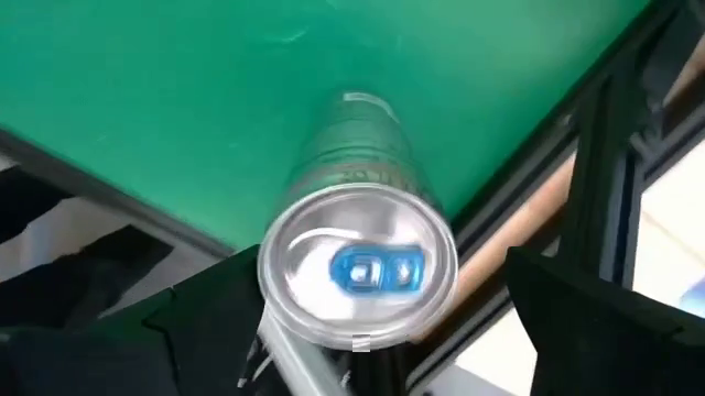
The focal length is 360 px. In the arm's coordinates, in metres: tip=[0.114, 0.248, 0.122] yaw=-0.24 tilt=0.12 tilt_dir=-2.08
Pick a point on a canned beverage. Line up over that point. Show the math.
Canned beverage: at (358, 259)
Going straight down, the gripper lands at: (391, 260)
Error right in the picture ~ -0.009 m
Error up in the picture ~ 0.013 m
Picture right, in the arm's axes = (cos(yaw), sin(yaw)) = (cos(-0.24), sin(-0.24)) = (0.971, -0.238)
Picture up, in the arm's axes = (-sin(yaw), cos(yaw)) = (0.238, 0.971)
Move = error right * picture right + error up * picture up = -0.009 * (0.971, -0.238) + 0.013 * (0.238, 0.971) = (-0.006, 0.015) m
New position = tip + move = (0.114, 0.248) + (-0.006, 0.015) = (0.108, 0.263) m
Distance to move = sqrt((-0.006)**2 + 0.015**2) = 0.016 m
Lined up to begin with (within 0.02 m)? 0.016 < 0.02, so yes
